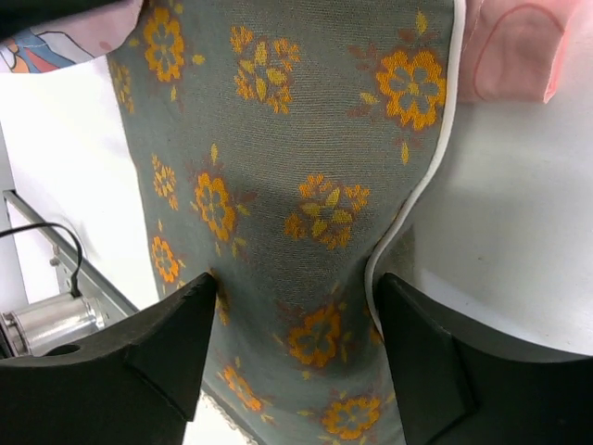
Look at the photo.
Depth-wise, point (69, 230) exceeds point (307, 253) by 0.339 m.
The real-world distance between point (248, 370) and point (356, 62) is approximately 0.116 m.
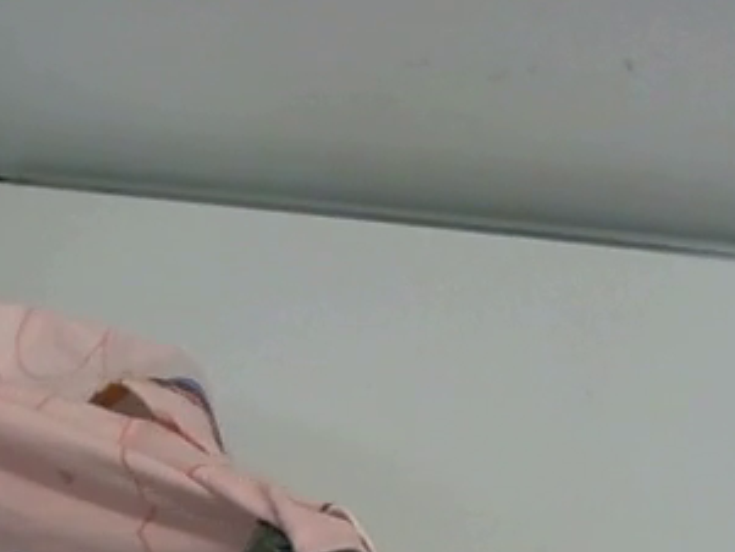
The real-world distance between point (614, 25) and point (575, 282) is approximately 0.199 m.
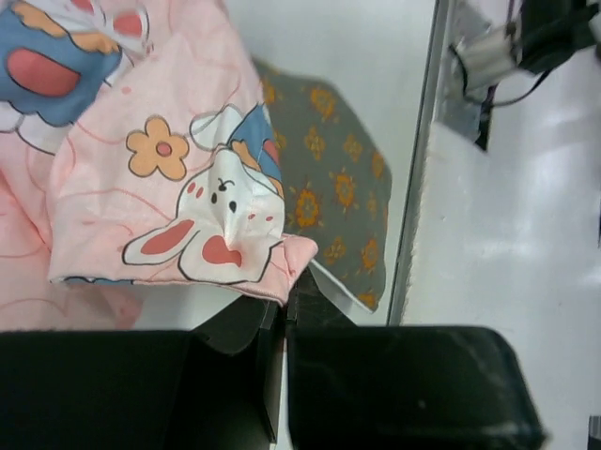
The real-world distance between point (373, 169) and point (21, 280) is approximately 0.334 m.
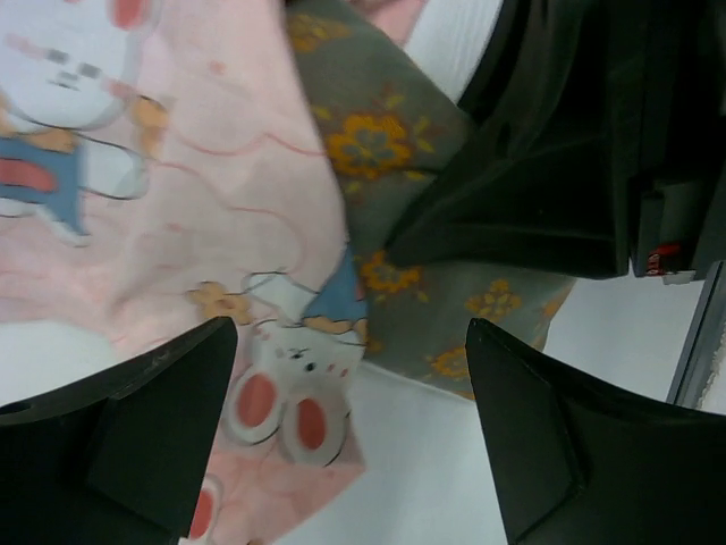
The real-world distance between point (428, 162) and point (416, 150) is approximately 0.005 m.
